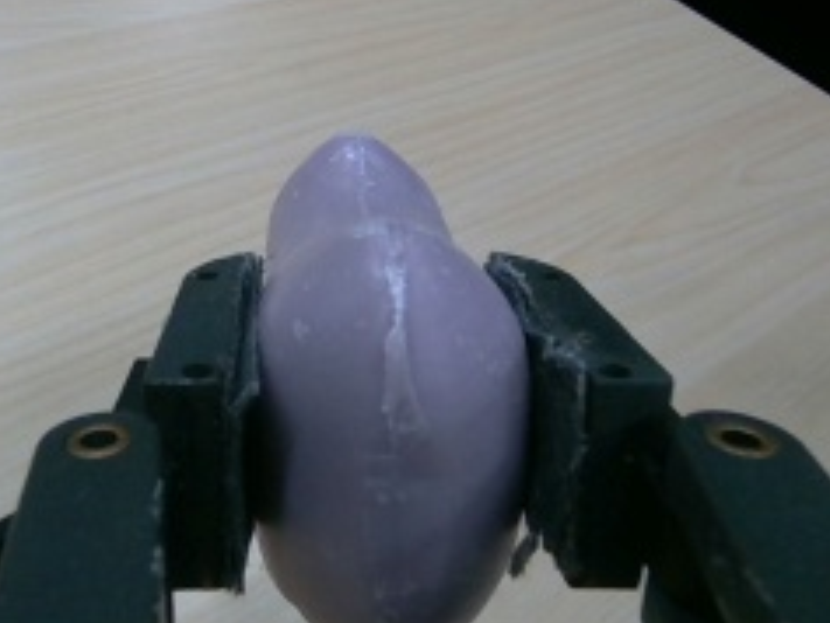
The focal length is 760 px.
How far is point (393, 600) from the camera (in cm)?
7.4
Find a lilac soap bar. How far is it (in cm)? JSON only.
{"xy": [390, 418], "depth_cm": 7.1}
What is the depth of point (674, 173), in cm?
38.0
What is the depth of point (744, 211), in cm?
36.7
